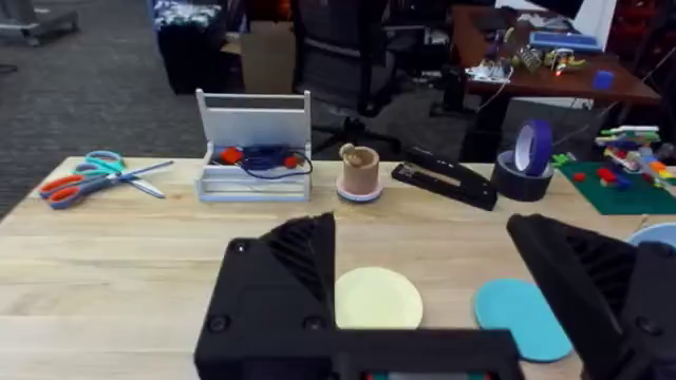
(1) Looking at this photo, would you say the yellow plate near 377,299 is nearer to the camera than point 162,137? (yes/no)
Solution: Yes
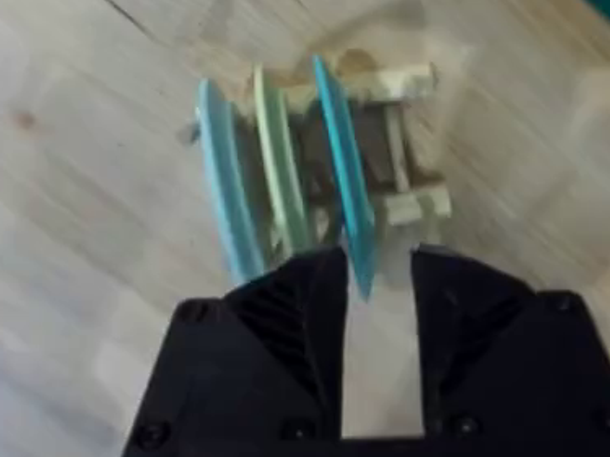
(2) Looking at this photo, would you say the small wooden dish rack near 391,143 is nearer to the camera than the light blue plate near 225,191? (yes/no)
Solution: No
